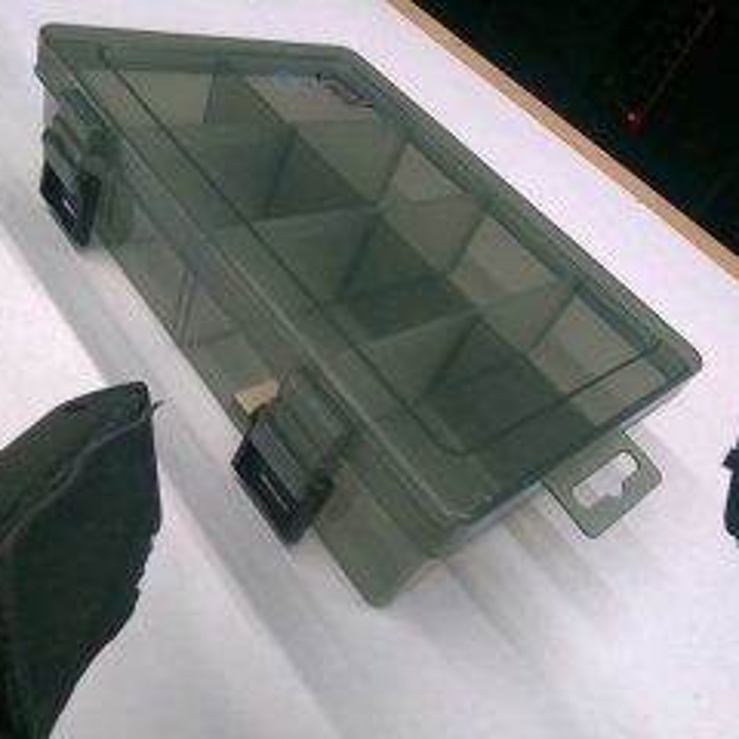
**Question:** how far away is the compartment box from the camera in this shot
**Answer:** 0.200 meters

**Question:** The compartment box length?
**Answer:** 0.212 meters

